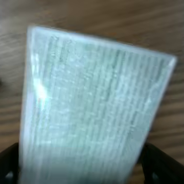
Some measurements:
Query: Euclidean distance, fingertips → the pale box @ 89,112? (in inches)
Result: ~1.2 inches
